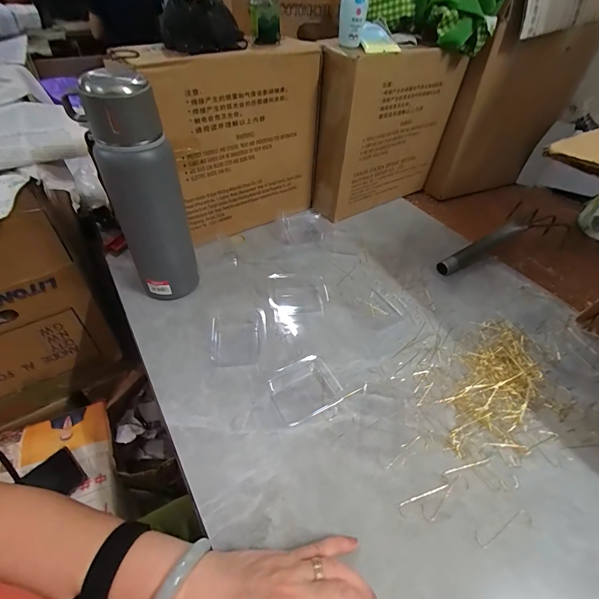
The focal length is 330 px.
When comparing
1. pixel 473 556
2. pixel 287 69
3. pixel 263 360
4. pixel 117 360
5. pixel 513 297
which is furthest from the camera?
pixel 117 360

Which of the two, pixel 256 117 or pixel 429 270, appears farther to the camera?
pixel 429 270

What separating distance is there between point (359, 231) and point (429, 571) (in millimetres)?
515

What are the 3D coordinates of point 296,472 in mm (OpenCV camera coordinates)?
(-3, 176, 341)

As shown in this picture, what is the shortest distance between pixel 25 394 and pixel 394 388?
733 mm

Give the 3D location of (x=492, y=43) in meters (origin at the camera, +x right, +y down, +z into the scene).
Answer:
(0.329, -0.436, 0.570)

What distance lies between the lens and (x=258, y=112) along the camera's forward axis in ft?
1.65

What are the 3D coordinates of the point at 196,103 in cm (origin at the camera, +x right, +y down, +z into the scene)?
(-13.8, -26.3, 45.0)

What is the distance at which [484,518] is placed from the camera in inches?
12.63

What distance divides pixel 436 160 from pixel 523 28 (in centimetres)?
24.2

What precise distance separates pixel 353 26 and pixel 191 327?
1.635 feet

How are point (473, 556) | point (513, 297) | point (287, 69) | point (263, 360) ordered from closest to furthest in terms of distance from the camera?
point (473, 556) → point (263, 360) → point (287, 69) → point (513, 297)

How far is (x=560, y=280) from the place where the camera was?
60.8cm

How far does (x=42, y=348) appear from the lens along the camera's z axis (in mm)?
623

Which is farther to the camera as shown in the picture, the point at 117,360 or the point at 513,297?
the point at 117,360

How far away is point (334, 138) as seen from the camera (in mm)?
567

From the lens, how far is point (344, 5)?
48.5 centimetres

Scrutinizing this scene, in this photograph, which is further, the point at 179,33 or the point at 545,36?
the point at 545,36

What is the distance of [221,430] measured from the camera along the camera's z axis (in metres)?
0.37

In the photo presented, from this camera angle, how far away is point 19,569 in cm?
24.8

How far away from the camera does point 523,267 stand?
613mm

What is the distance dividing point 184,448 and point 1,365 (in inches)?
18.91

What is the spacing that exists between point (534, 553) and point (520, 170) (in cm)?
84.7
